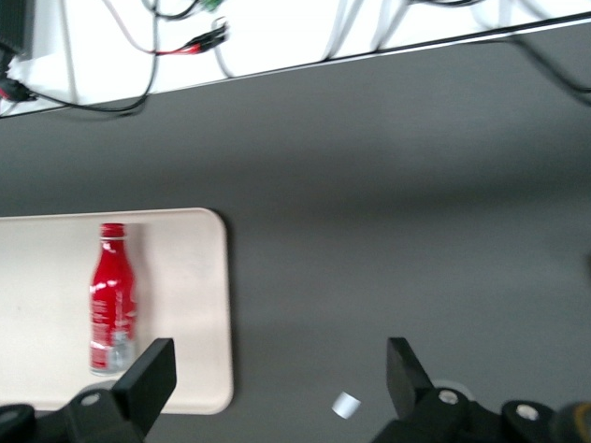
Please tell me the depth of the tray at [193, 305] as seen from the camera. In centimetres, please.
approximately 47.1 centimeters
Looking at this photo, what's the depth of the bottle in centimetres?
approximately 44.9 centimeters
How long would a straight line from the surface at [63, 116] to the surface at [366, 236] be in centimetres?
approximately 45.0 centimeters
